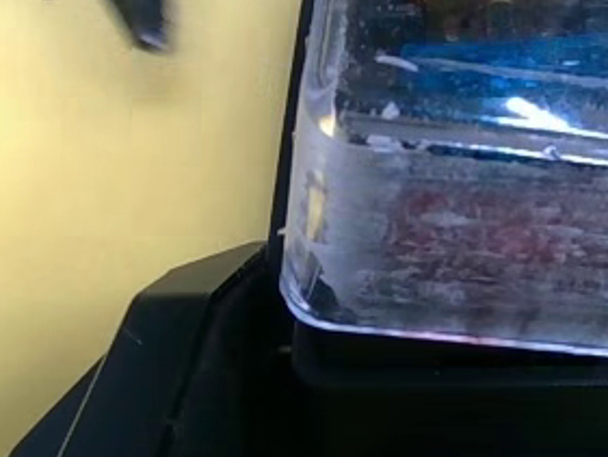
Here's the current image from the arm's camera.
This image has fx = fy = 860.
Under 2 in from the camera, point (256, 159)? No.
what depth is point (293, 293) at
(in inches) 2.8 in.
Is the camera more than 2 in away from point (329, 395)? Yes.
